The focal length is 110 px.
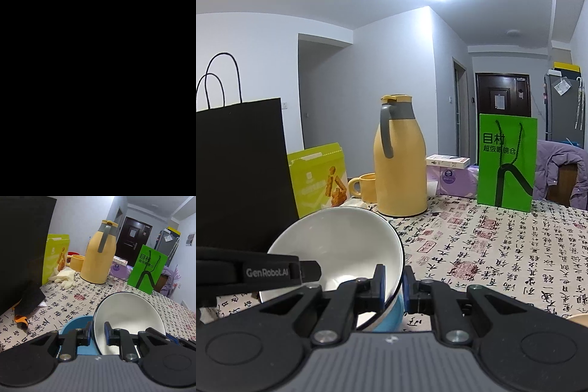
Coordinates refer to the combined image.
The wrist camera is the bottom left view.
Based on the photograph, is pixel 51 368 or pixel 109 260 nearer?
pixel 51 368

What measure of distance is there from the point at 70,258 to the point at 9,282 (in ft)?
1.479

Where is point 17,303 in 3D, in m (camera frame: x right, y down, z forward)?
(-0.258, 0.029, 0.294)

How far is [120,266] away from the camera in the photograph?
2.336 ft

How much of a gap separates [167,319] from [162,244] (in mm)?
2976

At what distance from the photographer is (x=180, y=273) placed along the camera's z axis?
187.2cm

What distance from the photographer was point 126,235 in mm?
4361

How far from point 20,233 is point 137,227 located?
5082mm

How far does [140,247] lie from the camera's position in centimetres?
436.6

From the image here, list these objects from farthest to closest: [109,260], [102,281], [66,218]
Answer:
[66,218] > [102,281] > [109,260]

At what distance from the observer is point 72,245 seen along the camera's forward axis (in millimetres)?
2934

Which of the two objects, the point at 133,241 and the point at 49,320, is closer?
the point at 49,320

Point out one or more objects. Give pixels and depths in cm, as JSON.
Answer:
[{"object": "yellow jug", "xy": [99, 256], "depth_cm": 50.0}, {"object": "black paper bag", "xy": [9, 256], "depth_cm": 20.4}, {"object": "blue dish", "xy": [76, 324], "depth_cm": 23.3}, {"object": "white bowl", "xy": [128, 315], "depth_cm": 17.9}]

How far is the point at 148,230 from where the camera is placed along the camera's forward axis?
155.09 inches

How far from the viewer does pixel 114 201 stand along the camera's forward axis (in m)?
2.220

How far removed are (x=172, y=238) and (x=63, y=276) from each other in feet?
10.806

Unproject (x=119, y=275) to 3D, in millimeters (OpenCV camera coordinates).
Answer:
(146, -124, 739)

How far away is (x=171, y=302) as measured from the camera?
72.0 cm
